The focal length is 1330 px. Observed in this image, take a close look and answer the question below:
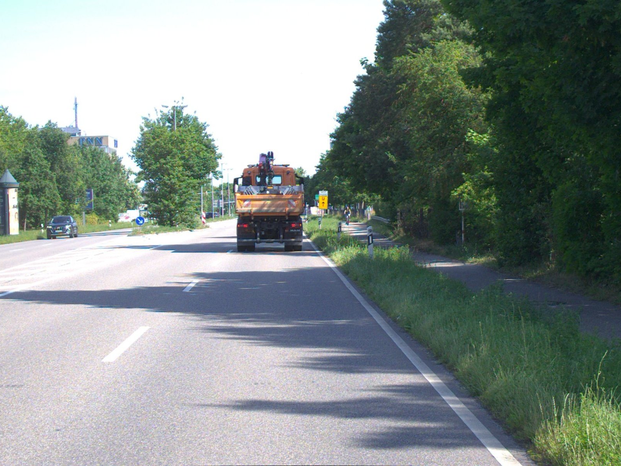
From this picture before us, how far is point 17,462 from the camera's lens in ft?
26.1

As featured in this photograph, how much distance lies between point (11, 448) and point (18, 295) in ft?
50.9

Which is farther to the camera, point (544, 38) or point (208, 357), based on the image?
point (544, 38)

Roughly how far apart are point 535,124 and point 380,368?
17.9 metres

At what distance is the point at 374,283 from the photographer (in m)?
25.7

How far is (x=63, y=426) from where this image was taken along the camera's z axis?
30.6ft

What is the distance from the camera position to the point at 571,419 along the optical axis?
8299mm

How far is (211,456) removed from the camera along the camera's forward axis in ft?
26.6

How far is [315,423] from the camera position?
368 inches

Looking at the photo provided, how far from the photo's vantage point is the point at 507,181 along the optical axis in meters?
32.4

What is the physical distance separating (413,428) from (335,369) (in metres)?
3.38

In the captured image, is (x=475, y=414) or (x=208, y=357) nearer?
(x=475, y=414)

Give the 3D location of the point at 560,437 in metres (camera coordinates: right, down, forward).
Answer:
(1.50, 1.22, 8.00)

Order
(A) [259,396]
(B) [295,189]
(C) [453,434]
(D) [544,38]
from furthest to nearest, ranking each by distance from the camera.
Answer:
(B) [295,189] > (D) [544,38] > (A) [259,396] > (C) [453,434]

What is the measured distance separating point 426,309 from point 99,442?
8541mm

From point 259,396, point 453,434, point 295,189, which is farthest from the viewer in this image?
point 295,189

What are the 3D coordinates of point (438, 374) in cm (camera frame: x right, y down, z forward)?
(117, 128, 1212)

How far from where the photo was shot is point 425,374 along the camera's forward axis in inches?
481

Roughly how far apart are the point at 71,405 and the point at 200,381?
1.75 m

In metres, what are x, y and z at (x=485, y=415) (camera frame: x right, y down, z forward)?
(1.29, 1.33, 9.82)

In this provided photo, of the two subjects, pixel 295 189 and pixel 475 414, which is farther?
pixel 295 189

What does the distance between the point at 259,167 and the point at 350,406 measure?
43.8m

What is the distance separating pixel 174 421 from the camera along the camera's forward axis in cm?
953
